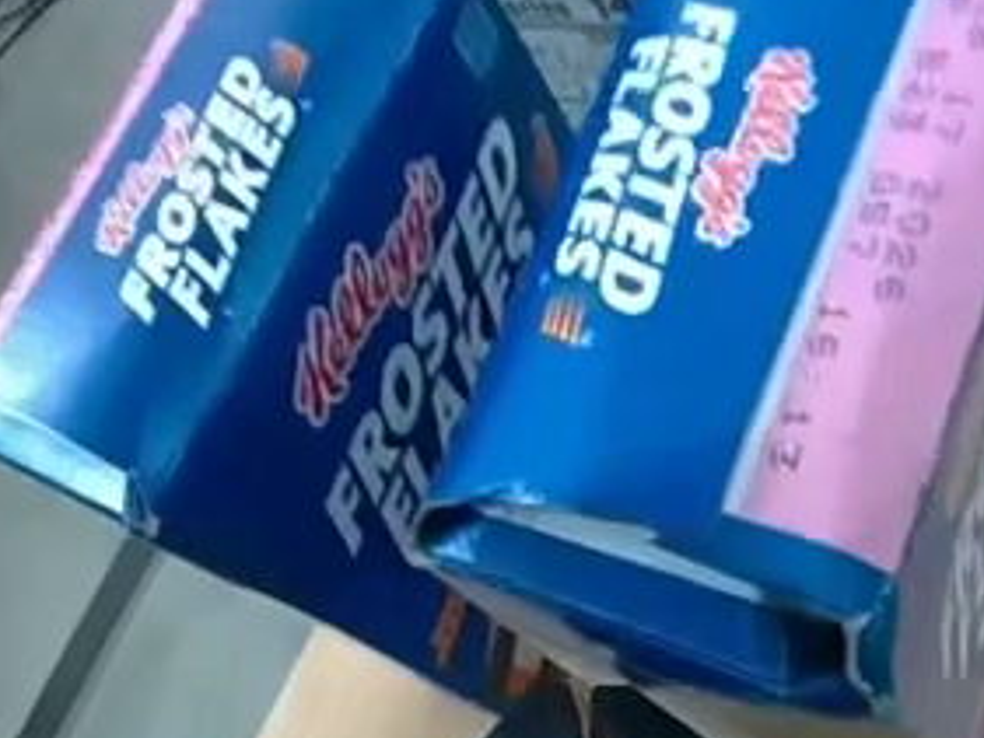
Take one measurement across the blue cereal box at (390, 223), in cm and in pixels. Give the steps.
Actual size ≈ 7.1 cm
Endpoints: (217, 570), (499, 7)
Size in the image = √((499 - 217)² + (570 - 7)²) = 630 px
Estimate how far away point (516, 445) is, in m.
0.087
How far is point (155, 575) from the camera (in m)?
1.554
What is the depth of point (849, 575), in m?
0.077
